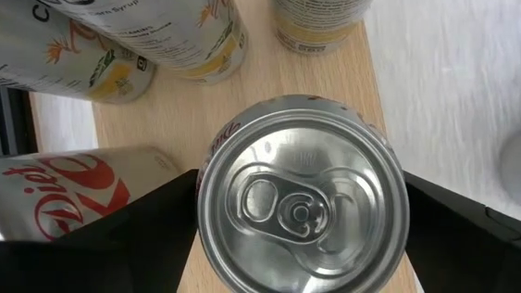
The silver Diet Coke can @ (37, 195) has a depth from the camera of 3.8 in.
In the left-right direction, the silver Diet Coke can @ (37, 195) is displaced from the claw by 3.3 in to the left.
